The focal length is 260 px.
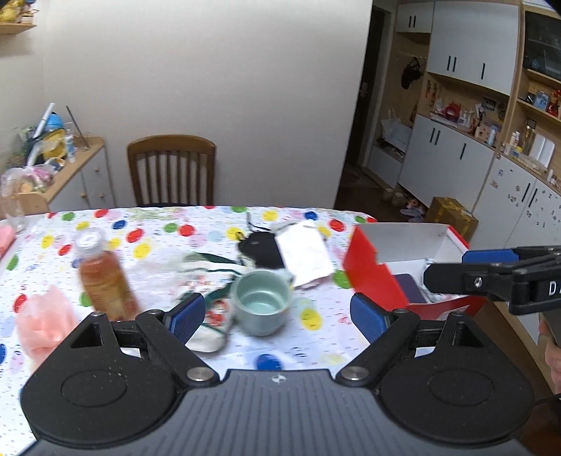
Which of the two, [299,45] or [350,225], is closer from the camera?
[350,225]

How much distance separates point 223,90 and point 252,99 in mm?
143

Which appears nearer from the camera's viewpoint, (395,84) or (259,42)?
(259,42)

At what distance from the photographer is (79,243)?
244 millimetres

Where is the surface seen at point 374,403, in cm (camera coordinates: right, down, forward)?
(2.2, 3.8, 4.7)

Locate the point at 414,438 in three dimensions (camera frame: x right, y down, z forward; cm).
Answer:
(2.7, 4.0, 3.5)

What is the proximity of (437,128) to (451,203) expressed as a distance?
0.739 m

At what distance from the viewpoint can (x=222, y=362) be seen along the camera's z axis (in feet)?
1.127

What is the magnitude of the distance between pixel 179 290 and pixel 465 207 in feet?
7.202

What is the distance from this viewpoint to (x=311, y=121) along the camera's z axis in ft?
4.122

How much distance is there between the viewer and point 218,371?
0.331 meters

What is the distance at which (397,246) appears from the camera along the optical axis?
0.549 metres

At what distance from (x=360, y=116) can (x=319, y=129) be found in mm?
2010

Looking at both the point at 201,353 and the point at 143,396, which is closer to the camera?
the point at 143,396

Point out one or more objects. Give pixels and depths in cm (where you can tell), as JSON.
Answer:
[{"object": "wooden chair", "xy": [172, 172], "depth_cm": 121.7}, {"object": "white folded cloth", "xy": [305, 253], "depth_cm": 50.5}, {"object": "pink fluffy cloth", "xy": [42, 326]}, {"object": "spotted tablecloth", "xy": [147, 224], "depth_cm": 58.1}, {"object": "red box", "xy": [368, 270], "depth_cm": 44.5}, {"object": "mint-green cup", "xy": [261, 305], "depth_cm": 42.7}]

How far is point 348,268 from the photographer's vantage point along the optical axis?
20.53 inches

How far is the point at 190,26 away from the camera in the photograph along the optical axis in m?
0.839

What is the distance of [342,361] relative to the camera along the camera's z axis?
36.4 centimetres
